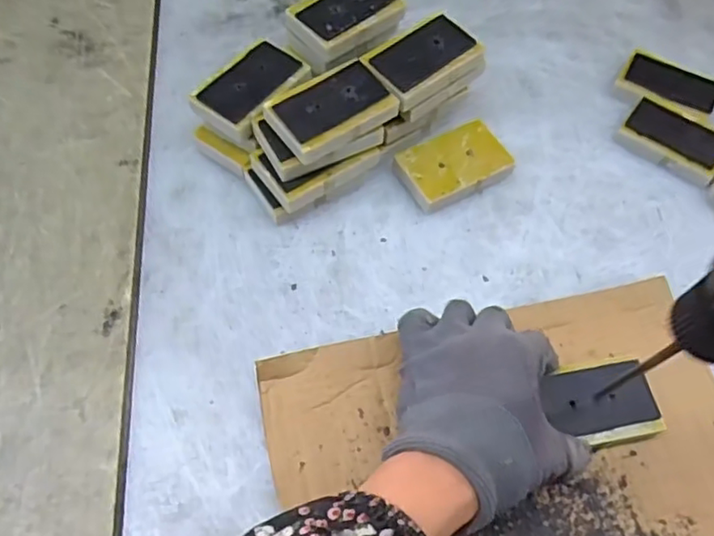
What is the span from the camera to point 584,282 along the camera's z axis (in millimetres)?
453

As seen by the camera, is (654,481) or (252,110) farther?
(252,110)

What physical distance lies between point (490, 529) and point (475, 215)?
22.3 centimetres

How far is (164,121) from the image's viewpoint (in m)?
0.51

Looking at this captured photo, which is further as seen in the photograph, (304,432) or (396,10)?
(396,10)

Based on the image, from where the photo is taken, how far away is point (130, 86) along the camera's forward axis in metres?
0.52

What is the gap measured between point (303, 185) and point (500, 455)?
22.7cm

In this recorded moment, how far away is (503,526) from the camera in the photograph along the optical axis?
364 mm

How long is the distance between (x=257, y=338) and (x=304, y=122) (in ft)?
0.48

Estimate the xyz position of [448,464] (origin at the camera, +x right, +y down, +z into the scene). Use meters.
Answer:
(0.043, 0.092, 0.297)

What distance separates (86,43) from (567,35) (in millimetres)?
432

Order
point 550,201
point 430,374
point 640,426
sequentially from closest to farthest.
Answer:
point 430,374 → point 640,426 → point 550,201

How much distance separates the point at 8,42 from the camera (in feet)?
1.77

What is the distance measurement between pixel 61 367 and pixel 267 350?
0.13 m

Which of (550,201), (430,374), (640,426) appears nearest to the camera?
(430,374)

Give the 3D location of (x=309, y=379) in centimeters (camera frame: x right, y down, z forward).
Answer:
(-3.0, 7.0, 39.9)

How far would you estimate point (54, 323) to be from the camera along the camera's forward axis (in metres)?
0.41

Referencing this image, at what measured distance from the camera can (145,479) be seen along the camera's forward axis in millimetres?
372

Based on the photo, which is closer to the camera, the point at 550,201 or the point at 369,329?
the point at 369,329

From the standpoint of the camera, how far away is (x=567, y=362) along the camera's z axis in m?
0.42

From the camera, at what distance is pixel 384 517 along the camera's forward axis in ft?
0.89

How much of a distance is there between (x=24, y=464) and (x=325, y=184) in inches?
10.16

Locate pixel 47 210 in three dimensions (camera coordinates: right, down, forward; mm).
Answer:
(-224, -42, 458)
